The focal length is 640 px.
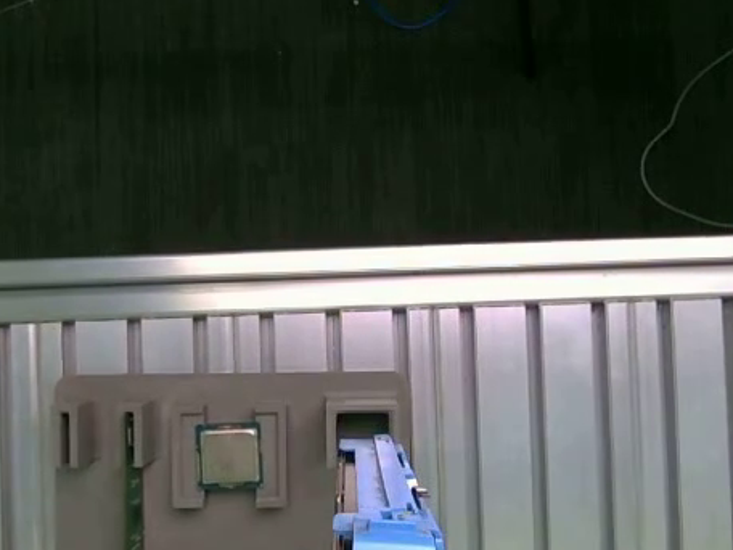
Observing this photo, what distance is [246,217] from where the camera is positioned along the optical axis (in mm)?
1204

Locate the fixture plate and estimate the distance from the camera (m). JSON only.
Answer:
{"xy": [299, 407], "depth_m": 0.364}

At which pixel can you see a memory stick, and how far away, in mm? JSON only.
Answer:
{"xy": [132, 504], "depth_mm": 341}

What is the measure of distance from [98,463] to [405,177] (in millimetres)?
946

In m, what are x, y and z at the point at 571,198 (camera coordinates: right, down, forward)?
(0.392, -0.145, 1.242)

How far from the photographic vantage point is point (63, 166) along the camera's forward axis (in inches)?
47.07

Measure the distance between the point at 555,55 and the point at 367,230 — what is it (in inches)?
19.73

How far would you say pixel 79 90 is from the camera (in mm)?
1210

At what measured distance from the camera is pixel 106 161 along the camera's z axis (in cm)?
120.0

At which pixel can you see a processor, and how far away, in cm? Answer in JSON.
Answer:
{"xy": [229, 455], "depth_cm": 34.9}

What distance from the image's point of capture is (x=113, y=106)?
1.210m

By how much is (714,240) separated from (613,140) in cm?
93.6

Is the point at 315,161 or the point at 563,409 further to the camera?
the point at 315,161

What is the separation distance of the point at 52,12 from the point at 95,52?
115 millimetres

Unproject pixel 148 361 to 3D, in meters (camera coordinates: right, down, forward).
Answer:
(-0.129, 0.051, 0.371)

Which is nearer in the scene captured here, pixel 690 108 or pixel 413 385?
pixel 413 385

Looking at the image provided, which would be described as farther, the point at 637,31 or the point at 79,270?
the point at 637,31

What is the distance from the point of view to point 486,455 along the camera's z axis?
1.228 ft

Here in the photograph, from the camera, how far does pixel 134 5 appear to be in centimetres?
123.1

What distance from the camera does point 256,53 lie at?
1.232m

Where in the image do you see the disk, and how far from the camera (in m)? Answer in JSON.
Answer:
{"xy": [386, 541], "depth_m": 0.134}
